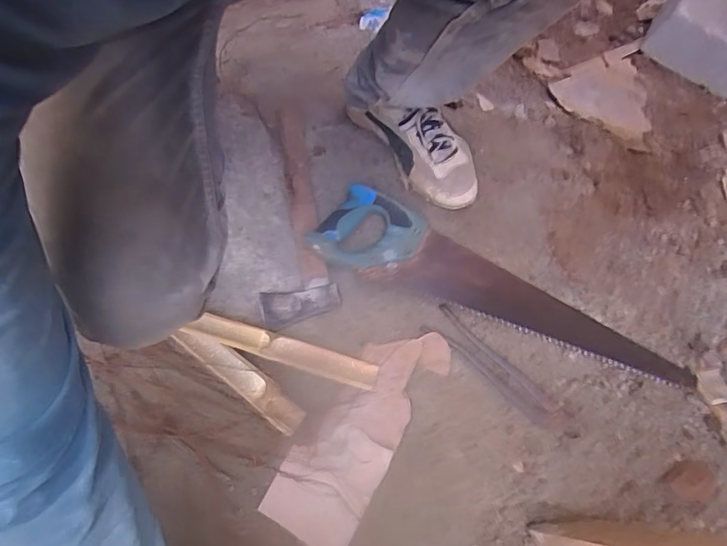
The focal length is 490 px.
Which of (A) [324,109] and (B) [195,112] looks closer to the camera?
(B) [195,112]

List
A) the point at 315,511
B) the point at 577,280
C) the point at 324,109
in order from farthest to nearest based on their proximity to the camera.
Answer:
the point at 324,109 → the point at 577,280 → the point at 315,511

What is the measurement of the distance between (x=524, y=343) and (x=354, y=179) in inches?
12.79

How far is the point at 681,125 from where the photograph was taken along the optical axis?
1041 mm

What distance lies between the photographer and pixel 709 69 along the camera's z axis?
1090 mm

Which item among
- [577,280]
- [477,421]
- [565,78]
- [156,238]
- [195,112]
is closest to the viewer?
[156,238]

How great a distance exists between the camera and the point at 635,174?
840mm

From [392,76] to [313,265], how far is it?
0.252 m

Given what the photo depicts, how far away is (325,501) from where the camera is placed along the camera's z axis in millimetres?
565

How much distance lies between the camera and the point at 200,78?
413 mm

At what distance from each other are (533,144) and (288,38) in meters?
0.498

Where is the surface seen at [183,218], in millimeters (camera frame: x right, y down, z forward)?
(-133, -40, 346)

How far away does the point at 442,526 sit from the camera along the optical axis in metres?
0.577

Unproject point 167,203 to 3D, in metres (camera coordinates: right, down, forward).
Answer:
(-0.143, -0.051, 0.339)

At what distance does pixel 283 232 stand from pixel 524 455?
0.412 metres

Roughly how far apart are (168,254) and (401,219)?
1.330ft

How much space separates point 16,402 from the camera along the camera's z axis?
0.237m

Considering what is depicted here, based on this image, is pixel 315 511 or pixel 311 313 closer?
pixel 315 511

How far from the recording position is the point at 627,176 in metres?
0.833

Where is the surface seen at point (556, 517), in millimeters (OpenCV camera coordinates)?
(228, 293, 628)

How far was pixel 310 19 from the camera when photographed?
1056 mm

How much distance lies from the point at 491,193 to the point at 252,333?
40.9cm

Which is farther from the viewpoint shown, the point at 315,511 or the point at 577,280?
the point at 577,280
